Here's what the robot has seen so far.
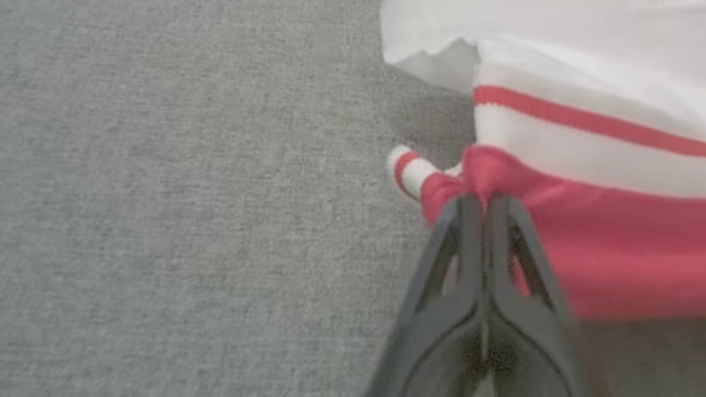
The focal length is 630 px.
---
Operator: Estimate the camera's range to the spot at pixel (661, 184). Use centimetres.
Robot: 14.3 cm
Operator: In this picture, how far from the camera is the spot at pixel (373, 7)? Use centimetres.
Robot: 25.1 cm
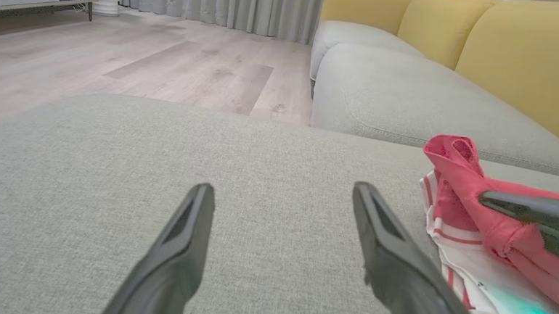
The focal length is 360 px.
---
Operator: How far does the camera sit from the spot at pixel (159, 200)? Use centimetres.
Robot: 27.9 cm
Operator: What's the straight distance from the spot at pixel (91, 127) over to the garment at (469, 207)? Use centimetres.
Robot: 36.9 cm
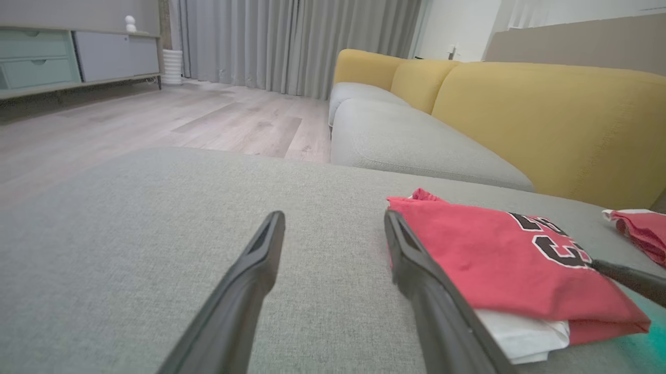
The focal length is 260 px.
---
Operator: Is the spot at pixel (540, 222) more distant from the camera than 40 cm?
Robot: no
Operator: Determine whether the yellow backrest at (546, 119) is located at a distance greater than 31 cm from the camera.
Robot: yes
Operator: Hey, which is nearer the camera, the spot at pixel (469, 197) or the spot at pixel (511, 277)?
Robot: the spot at pixel (511, 277)
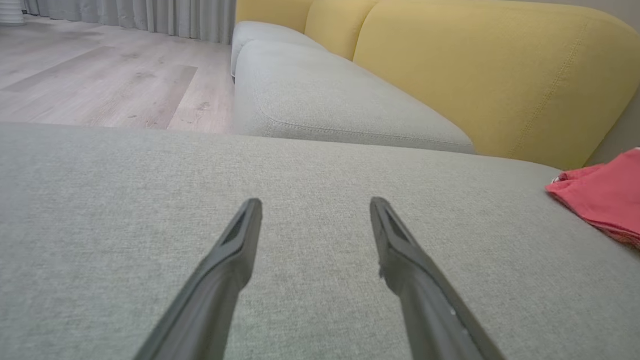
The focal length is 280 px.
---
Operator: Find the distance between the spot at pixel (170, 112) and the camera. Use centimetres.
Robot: 125.4 cm
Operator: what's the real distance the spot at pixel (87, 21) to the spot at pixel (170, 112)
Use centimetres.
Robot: 268.3 cm
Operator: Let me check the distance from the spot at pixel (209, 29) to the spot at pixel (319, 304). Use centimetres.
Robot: 365.7 cm
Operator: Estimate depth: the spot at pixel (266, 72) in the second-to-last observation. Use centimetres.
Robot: 345.9 cm
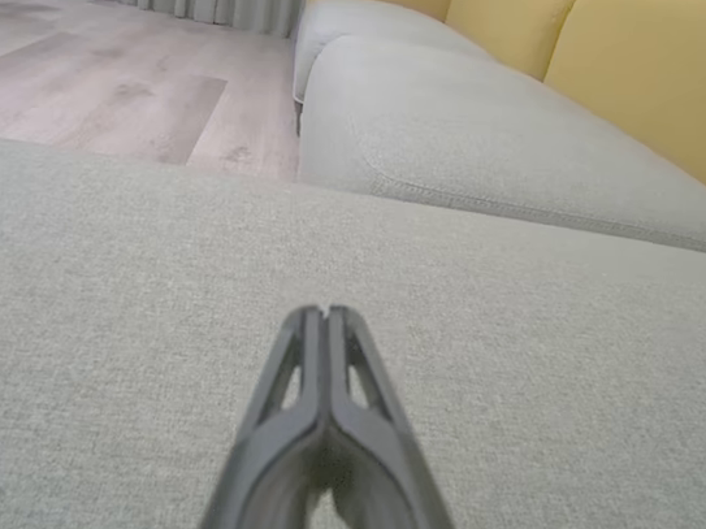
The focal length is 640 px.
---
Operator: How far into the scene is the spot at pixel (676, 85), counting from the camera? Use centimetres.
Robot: 115.0 cm
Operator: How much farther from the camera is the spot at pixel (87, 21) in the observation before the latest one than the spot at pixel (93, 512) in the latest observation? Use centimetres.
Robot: 256.5 cm
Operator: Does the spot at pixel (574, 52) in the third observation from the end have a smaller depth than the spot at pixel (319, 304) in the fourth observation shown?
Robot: no
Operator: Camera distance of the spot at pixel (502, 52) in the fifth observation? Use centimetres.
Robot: 201.5 cm
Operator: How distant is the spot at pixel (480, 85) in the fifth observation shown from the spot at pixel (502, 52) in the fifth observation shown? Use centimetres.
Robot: 97.1 cm
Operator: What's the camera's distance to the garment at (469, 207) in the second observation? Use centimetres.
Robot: 23.7 cm
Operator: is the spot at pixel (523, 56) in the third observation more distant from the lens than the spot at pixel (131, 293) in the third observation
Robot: yes
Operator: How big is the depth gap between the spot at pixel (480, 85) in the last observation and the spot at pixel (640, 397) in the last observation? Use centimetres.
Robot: 83.5 cm
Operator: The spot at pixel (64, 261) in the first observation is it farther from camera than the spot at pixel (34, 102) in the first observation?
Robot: no
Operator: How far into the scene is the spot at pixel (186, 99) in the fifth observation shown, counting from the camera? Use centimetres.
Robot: 203.8 cm
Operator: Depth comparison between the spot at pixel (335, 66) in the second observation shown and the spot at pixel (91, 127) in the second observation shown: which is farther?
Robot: the spot at pixel (335, 66) in the second observation shown
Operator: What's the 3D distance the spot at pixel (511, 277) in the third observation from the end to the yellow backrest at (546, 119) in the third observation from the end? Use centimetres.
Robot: 81.3 cm
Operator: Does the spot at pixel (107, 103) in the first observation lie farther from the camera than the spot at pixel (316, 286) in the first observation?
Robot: yes
